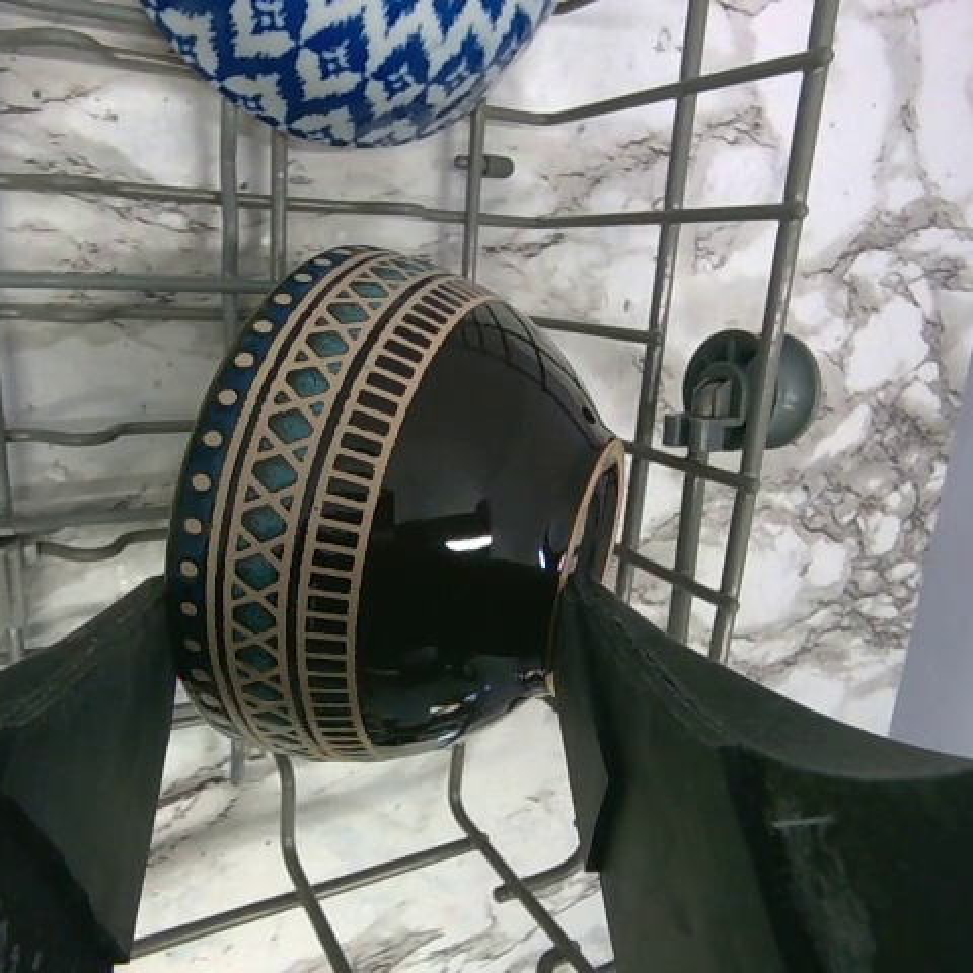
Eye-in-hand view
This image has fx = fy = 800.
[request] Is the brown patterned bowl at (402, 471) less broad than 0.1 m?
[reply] yes
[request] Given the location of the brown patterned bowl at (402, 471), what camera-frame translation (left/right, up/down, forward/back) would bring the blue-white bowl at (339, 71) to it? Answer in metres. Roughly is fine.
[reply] right: 0.01, down: 0.09, back: 0.04
